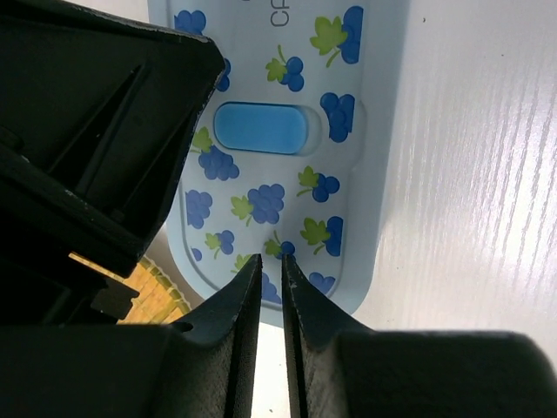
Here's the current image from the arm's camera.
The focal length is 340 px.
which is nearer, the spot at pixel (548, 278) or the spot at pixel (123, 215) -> spot at pixel (123, 215)
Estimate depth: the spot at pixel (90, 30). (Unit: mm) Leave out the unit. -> 84
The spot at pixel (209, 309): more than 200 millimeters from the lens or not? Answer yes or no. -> no
